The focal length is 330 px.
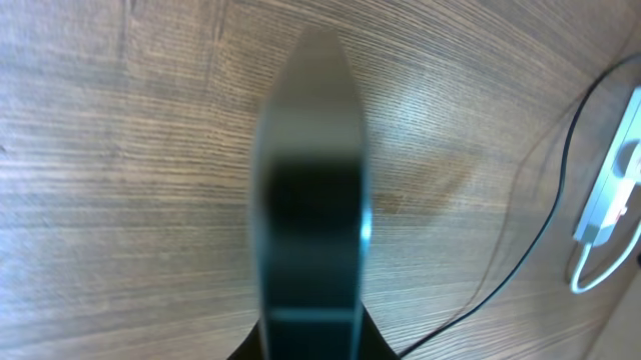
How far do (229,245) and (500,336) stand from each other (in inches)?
17.01

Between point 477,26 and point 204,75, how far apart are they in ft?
0.621

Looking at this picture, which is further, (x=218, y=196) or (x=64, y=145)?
(x=218, y=196)

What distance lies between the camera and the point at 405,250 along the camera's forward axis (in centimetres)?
27.6

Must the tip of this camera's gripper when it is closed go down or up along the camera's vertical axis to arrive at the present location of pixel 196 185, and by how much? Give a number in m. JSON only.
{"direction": "up", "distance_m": 0.031}

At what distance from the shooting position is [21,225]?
14.1 cm

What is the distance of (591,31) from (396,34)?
0.747 ft

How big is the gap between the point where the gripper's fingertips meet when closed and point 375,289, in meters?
0.193

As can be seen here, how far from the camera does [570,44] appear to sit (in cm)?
28.5

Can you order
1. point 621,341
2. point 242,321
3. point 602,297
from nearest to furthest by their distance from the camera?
point 242,321
point 602,297
point 621,341

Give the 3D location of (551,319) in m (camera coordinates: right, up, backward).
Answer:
(0.376, -0.226, -0.524)

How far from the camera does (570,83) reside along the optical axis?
0.307 m

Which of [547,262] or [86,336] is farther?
[547,262]

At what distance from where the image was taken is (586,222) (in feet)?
1.410

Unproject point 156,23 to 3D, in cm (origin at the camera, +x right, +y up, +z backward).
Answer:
(-7.1, 6.8, -13.9)

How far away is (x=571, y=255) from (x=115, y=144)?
1.868 ft

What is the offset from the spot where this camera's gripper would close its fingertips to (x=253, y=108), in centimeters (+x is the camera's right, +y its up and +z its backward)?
(-3.5, 7.2, -7.7)

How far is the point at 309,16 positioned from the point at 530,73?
0.211 metres

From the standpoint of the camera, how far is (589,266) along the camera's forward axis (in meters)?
0.516

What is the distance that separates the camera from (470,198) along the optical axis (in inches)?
11.59

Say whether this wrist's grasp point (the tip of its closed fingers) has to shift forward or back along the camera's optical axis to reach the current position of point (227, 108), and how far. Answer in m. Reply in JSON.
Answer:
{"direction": "forward", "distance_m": 0.070}

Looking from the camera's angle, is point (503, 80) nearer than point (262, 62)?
No

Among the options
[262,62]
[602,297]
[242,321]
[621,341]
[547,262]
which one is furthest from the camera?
[621,341]

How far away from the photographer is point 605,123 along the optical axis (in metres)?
0.371

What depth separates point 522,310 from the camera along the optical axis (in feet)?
1.473

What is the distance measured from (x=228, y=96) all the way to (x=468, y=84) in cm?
17.8

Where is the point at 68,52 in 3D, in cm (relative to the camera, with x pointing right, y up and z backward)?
(-10.1, 5.2, -12.9)
